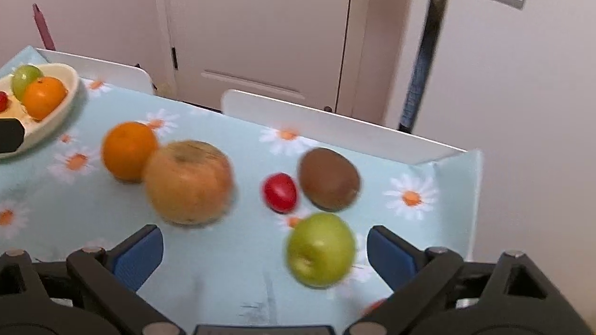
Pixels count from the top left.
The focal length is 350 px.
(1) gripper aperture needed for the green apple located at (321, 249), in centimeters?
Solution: About 4.9 centimeters
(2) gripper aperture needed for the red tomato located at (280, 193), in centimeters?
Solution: About 3.0 centimeters
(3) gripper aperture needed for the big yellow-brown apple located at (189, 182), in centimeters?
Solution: About 7.3 centimeters
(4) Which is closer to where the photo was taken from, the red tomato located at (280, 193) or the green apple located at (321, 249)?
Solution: The green apple
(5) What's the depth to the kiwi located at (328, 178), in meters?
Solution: About 0.292 meters
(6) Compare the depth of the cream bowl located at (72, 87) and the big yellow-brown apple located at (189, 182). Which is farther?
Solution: The cream bowl
